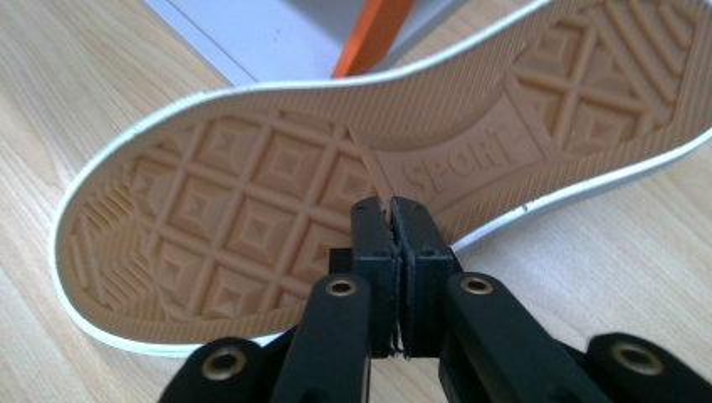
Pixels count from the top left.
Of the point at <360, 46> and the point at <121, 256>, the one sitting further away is the point at <360, 46>.
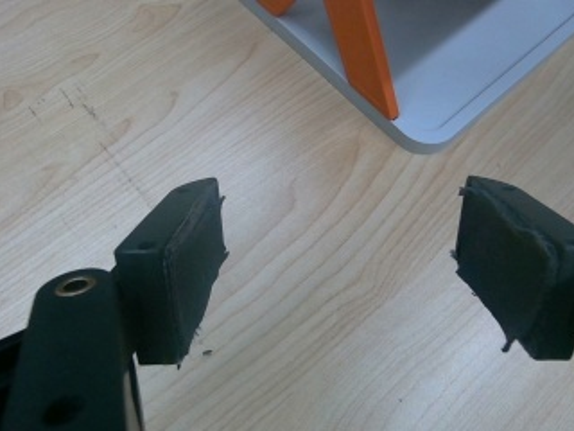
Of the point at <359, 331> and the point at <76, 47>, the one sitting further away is the point at <76, 47>.
